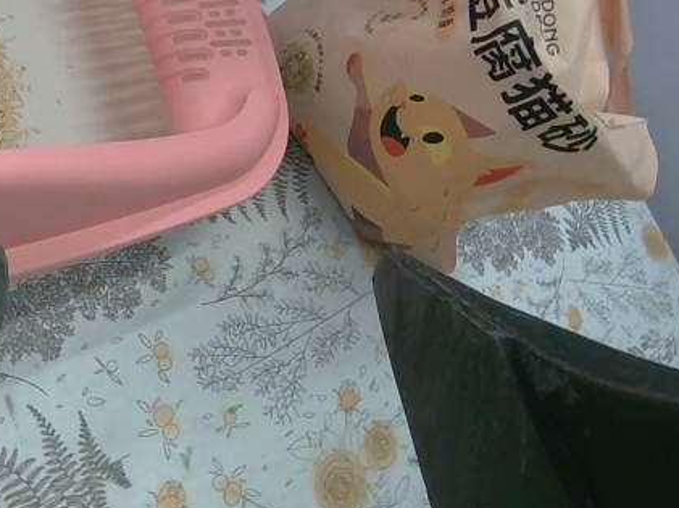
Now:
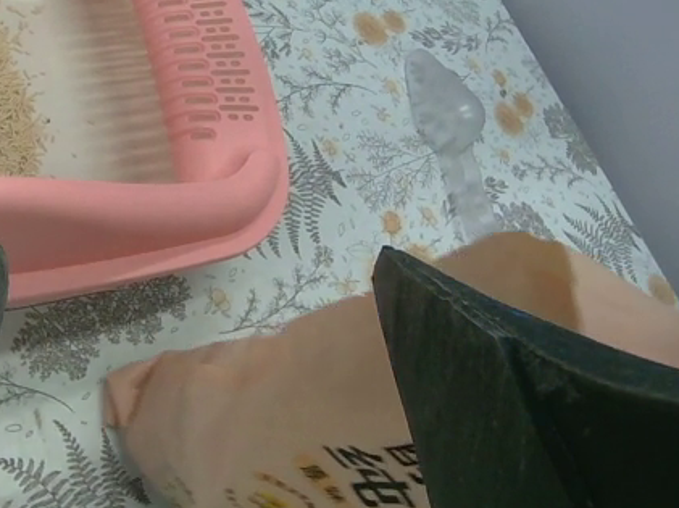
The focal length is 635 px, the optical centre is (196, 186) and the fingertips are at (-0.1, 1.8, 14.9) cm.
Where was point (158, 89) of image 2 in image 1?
[141, 26]
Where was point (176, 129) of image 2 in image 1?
[165, 71]
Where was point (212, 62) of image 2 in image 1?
out of view
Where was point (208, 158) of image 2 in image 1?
[204, 102]
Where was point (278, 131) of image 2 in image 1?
[274, 67]
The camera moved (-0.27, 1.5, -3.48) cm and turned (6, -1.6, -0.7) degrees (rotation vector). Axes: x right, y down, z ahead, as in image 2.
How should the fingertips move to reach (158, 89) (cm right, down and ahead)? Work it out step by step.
Same point in image 1: (141, 26)
Lens distortion: small
Corrected for the turn = (141, 26) rotated by (-6, 1.6, 0.7) degrees = (161, 95)
Disparity in y = 95 - 89 = 6 px, too small to triangulate
Depth ≈ 39.0 cm
Right of the camera = (x - centre x) × depth / focal length = (158 - 196) × 39.0 / 635 = -2.3 cm
Down from the camera = (y - centre y) × depth / focal length = (89 - 186) × 39.0 / 635 = -6.0 cm
Offset = (right, down, depth) - fingertips = (-2.3, -6.0, 39.0) - (-0.1, 1.8, 14.9) = (-2.2, -7.8, 24.1) cm
Is that point where the fingertips would close? no
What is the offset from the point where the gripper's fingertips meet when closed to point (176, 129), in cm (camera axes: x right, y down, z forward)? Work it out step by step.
Same point in image 1: (165, 71)
Lens distortion: small
Corrected for the turn = (165, 71) rotated by (-6, 1.6, 0.7) degrees = (184, 138)
Disparity in y = 138 - 129 = 9 px, too small to triangulate
Depth ≈ 37.6 cm
Right of the camera = (x - centre x) × depth / focal length = (176 - 196) × 37.6 / 635 = -1.2 cm
Down from the camera = (y - centre y) × depth / focal length = (129 - 186) × 37.6 / 635 = -3.4 cm
Offset = (right, down, depth) - fingertips = (-1.2, -3.4, 37.6) - (-0.1, 1.8, 14.9) = (-1.1, -5.2, 22.7) cm
Is that point where the fingertips would close? no
